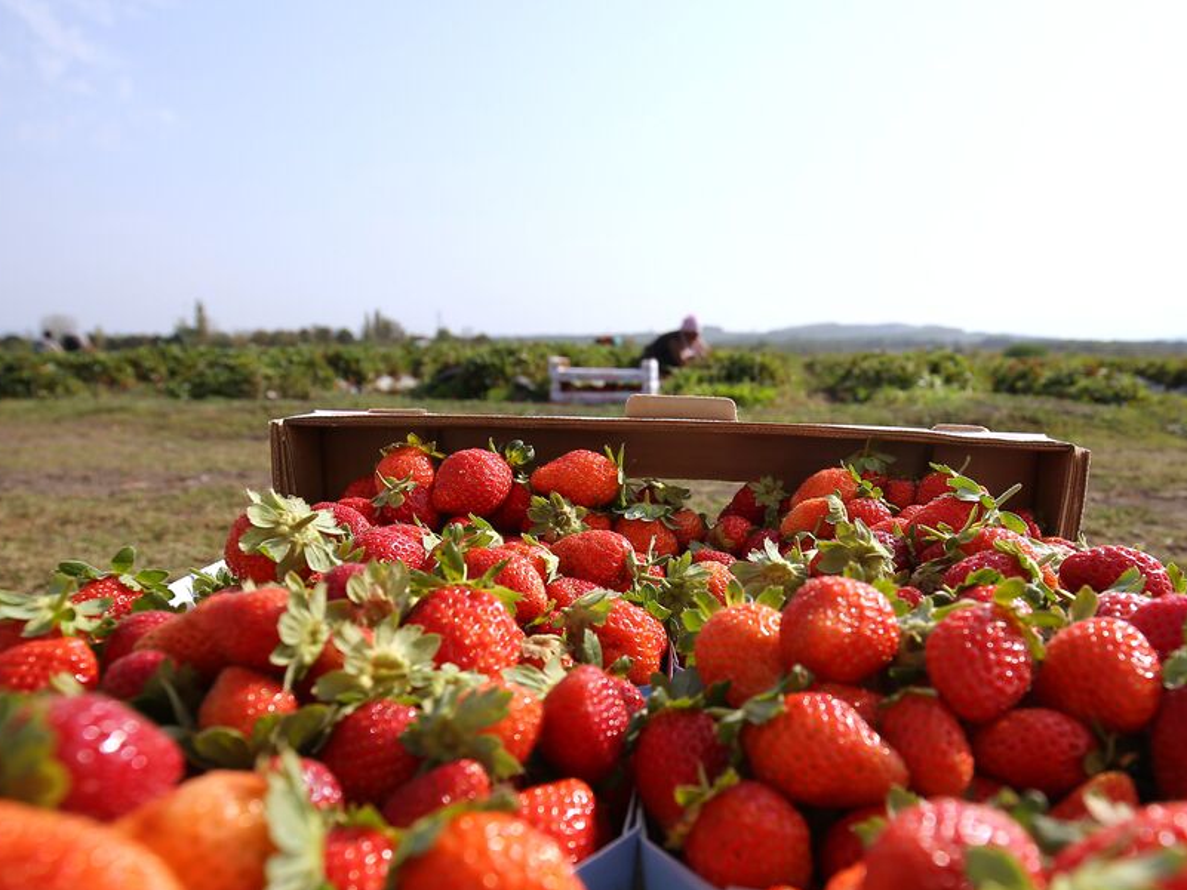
The camera sees the cardboard box near <685, 446> at a depth of 45.6 cm.
In this image, the depth of point <809, 757> is roughly 23.1 cm.
Point <1094, 686> is at a depth of 23.8 cm.
